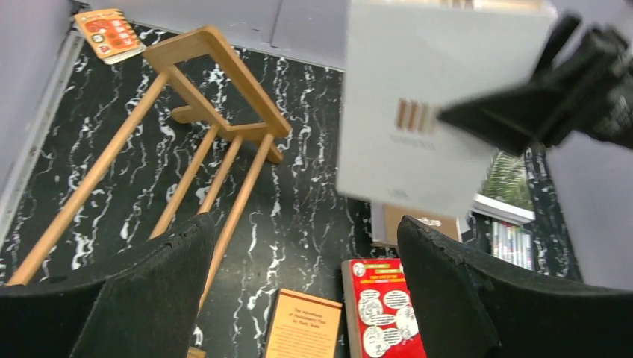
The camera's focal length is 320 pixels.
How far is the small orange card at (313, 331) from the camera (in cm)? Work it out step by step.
Actual size ≈ 10.7 cm
Edge pixels: (272, 322), (337, 337)
Apparent size = √((337 - 272)² + (337 - 322)²) = 67 px
Distance = focal length · actual size / apparent size = 320 · 10.7 / 67 = 51.1 cm
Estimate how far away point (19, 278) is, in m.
0.33
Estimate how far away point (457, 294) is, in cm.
9.0
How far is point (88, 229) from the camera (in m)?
0.48
